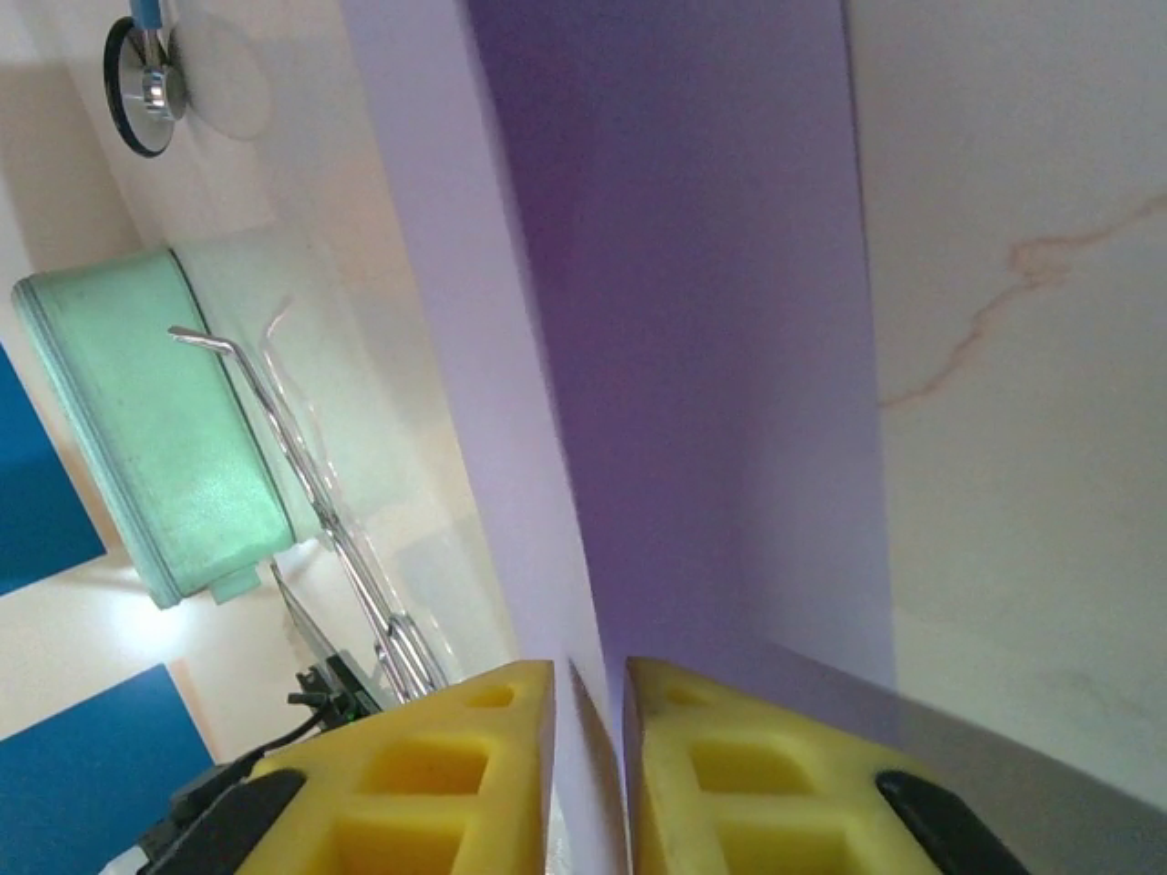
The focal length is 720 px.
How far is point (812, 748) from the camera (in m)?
0.068
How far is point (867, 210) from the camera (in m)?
0.065
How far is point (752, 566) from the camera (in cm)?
8.8
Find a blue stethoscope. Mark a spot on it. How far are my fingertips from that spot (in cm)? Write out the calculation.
Where the fingertips would meet: pixel (590, 693), depth ≈ 9.4 cm
Blue stethoscope: pixel (143, 73), depth ≈ 24.8 cm
Forward = object depth − fingertip depth = 24.8 − 9.4 = 15.4 cm
Right of the fingertips ≈ -15.4 cm
Down from the fingertips ≈ -16.1 cm
Straight-line distance = √(forward² + right² + down²) = √(15.4² + (-15.4)² + (-16.1)²) = 27.1 cm
